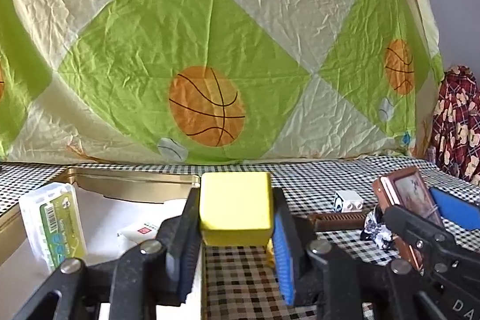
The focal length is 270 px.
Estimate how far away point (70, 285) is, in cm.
5.5
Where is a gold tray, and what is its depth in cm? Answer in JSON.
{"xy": [115, 183], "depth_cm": 34.7}
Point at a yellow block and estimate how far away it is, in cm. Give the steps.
Position in the image: (234, 201)
Edges: (200, 209), (272, 209)
Span in the image = 272 - 200 = 72 px
Physical span ≈ 2.7 cm
Distance = focal length × physical span / span in the image = 270 × 2.7 / 72 = 10.1 cm
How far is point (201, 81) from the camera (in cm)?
51.5
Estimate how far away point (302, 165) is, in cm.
59.8
